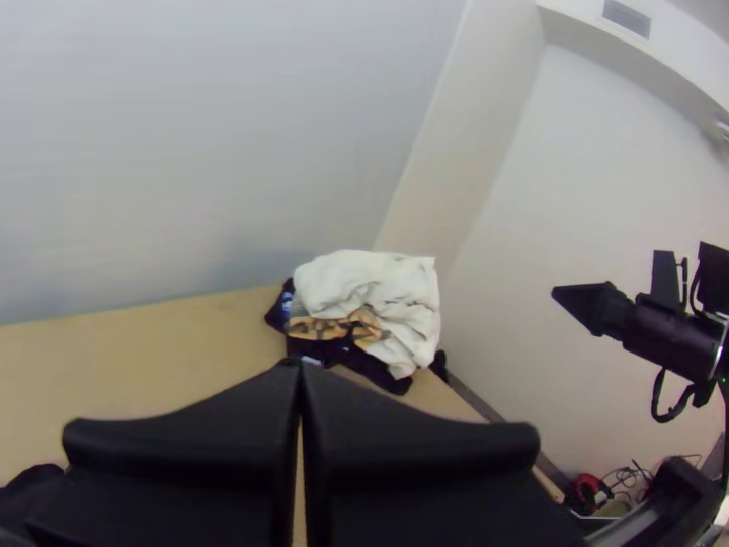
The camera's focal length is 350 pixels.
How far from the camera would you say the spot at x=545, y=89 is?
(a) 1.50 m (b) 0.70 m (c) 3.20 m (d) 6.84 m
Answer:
(a)
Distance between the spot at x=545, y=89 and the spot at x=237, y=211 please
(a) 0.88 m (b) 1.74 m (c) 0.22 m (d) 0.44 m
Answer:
(b)
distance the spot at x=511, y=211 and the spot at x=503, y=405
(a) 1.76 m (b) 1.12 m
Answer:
(b)
